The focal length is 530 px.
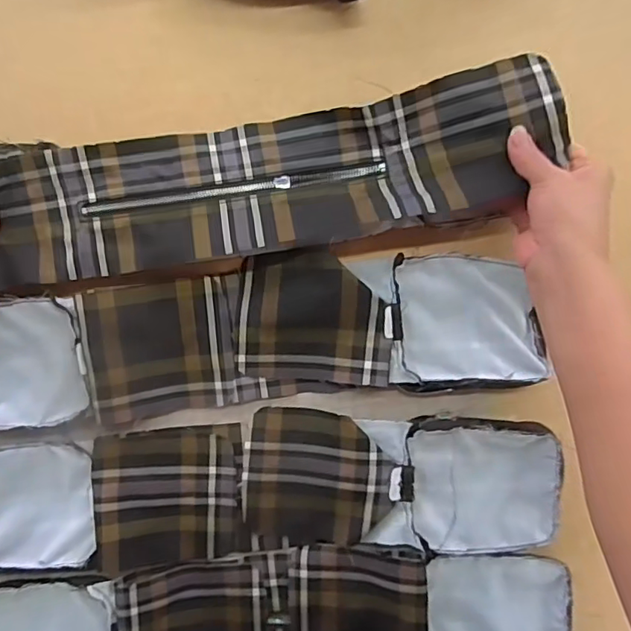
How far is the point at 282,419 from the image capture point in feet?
1.593

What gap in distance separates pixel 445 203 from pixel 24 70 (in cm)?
38.0

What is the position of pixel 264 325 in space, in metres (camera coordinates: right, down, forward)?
(-0.047, 0.009, 0.468)

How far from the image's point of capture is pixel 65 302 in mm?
437

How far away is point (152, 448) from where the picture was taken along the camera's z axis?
0.471m

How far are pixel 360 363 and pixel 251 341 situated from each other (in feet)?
0.320

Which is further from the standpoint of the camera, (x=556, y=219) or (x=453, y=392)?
(x=453, y=392)

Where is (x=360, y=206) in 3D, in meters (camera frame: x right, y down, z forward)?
(0.036, -0.091, 0.446)

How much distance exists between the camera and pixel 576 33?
0.485 meters

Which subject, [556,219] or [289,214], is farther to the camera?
[289,214]

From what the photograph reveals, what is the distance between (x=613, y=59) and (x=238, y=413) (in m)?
0.455

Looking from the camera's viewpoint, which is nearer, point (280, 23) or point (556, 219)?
point (556, 219)

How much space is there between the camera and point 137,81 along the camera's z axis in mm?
448

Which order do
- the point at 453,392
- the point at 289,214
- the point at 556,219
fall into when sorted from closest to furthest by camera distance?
the point at 556,219 → the point at 289,214 → the point at 453,392

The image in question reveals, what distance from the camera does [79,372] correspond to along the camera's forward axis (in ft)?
1.462

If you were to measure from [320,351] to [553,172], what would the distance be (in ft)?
0.753

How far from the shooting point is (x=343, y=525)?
48.7 cm

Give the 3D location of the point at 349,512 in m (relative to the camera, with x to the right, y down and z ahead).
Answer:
(0.027, 0.173, 0.484)

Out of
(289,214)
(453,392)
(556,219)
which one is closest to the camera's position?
(556,219)

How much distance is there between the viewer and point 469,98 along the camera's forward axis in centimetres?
44.2

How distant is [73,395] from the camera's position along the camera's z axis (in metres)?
0.449

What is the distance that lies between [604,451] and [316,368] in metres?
0.218

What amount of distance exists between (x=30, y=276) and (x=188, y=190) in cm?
15.6
